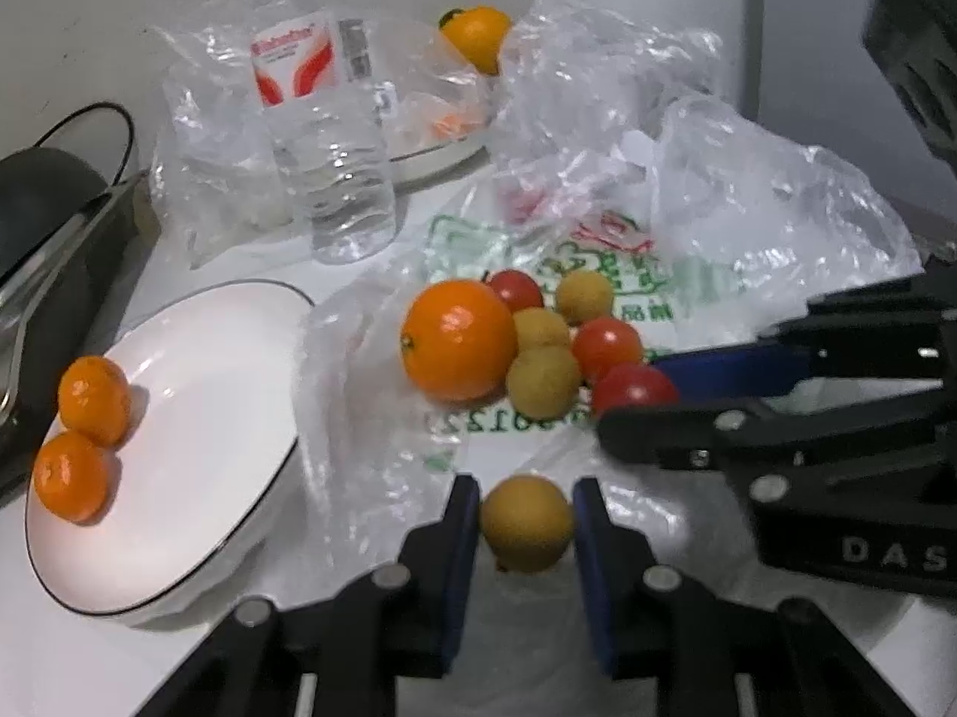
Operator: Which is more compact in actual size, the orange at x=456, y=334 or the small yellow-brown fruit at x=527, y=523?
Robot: the small yellow-brown fruit
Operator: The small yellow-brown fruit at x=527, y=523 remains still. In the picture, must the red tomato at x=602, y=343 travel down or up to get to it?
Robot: down
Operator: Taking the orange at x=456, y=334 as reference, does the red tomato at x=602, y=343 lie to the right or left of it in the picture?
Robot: right
